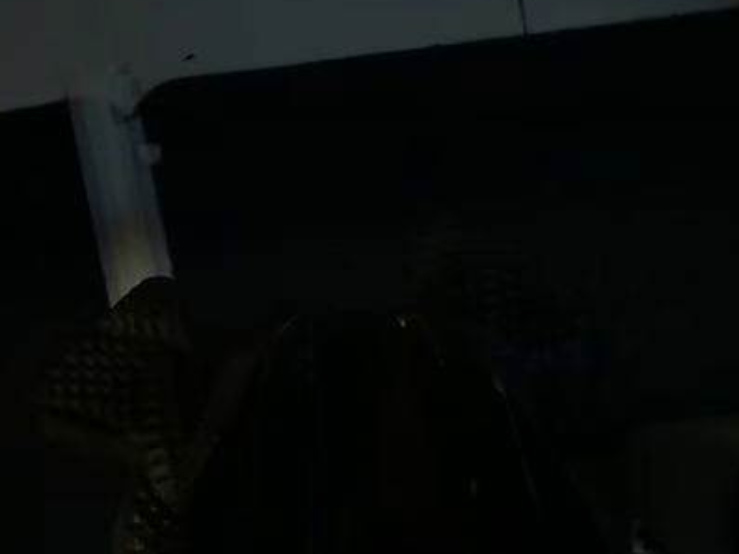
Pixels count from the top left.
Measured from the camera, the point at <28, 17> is 62.1 centimetres away.
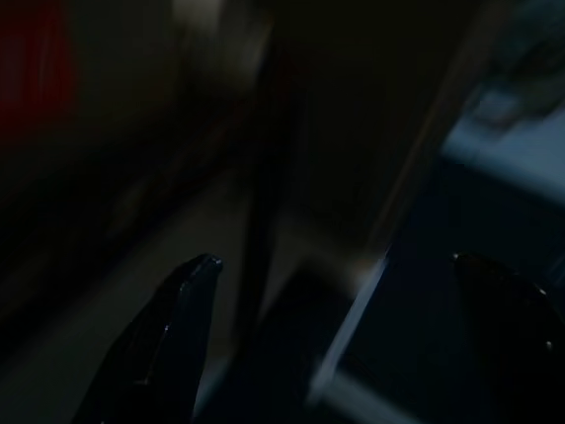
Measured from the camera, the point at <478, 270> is 9.9 centimetres away.
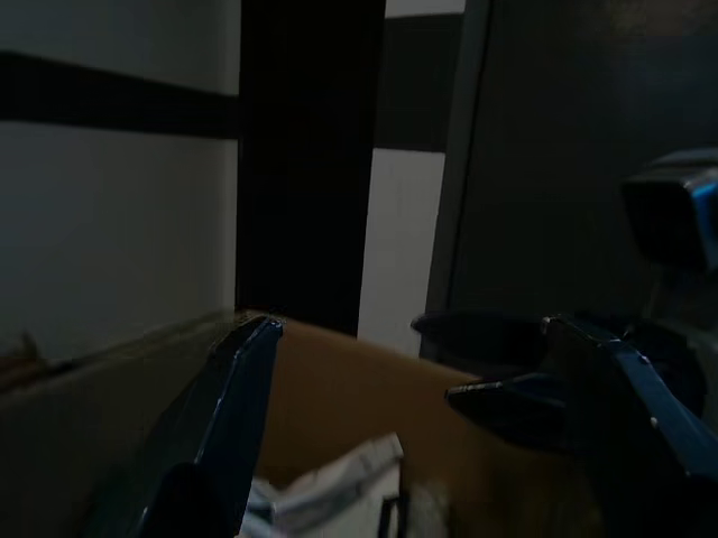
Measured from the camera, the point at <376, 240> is 91.8 centimetres away.
